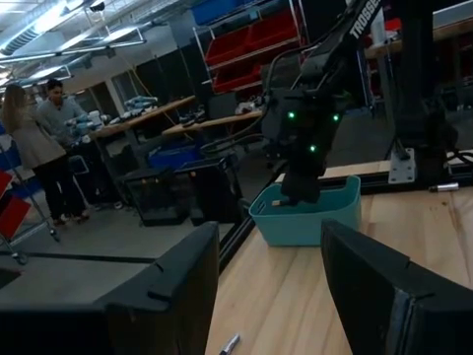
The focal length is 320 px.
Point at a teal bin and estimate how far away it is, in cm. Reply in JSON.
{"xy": [288, 223], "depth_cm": 57.4}
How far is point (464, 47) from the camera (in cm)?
258.2
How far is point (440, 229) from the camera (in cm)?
51.9
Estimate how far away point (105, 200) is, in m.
3.997
